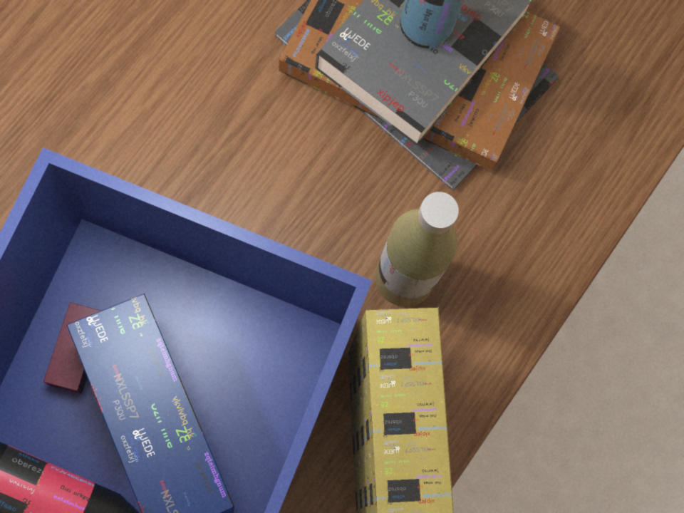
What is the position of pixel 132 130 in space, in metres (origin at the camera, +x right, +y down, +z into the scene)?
(-0.213, -0.129, 1.111)

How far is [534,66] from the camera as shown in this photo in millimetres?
1115

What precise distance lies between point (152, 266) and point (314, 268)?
23.0 centimetres

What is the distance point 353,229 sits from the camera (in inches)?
43.28

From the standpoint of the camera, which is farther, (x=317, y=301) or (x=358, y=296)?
(x=317, y=301)

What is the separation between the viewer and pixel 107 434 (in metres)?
1.030

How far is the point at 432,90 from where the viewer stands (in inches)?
41.84

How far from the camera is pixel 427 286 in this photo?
1005mm

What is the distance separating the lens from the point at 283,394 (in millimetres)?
1050

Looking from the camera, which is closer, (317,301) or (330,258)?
(317,301)

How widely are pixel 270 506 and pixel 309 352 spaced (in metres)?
0.228

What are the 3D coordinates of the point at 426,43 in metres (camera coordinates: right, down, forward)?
(0.082, -0.207, 1.057)

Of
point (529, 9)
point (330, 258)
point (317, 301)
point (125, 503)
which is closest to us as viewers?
point (125, 503)

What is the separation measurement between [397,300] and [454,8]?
11.09 inches

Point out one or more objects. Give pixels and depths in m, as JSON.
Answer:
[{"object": "bottle", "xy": [418, 251], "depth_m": 0.924}]

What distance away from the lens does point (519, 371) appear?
1074 mm

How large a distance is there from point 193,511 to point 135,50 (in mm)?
487

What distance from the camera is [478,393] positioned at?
1.066 metres
